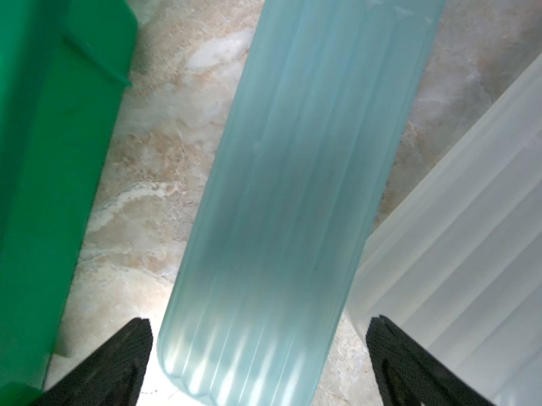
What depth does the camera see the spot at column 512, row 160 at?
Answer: Roughly 0.128 m from the viewpoint.
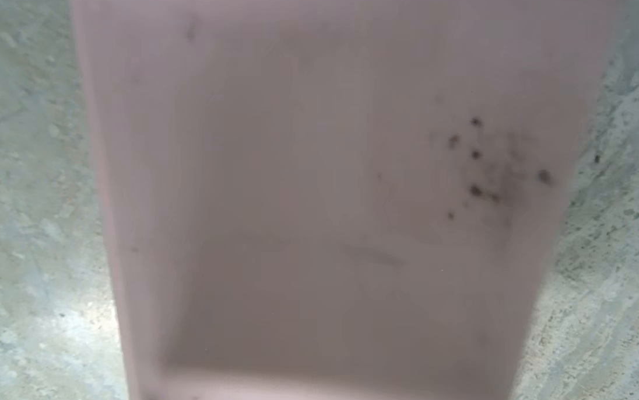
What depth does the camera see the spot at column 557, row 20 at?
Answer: Roughly 0.099 m from the viewpoint.
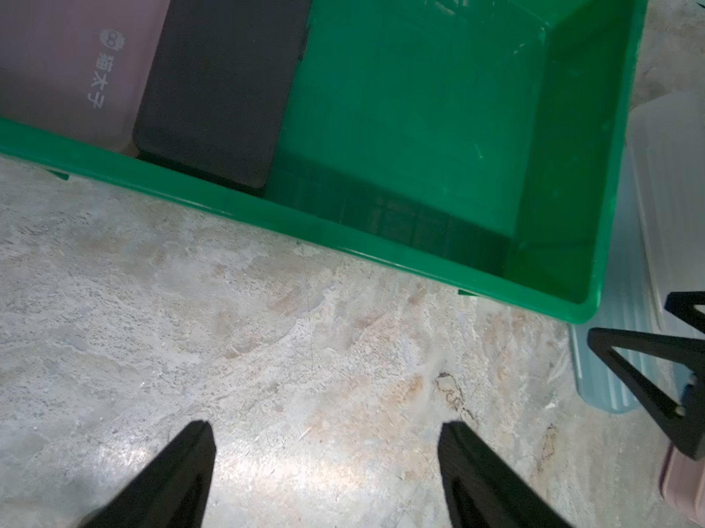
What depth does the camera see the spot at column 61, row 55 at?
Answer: Roughly 0.129 m from the viewpoint.
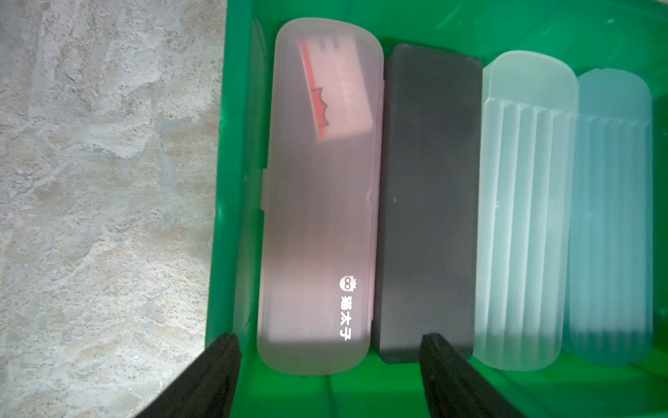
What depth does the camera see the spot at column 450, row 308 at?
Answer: Roughly 0.154 m from the viewpoint.
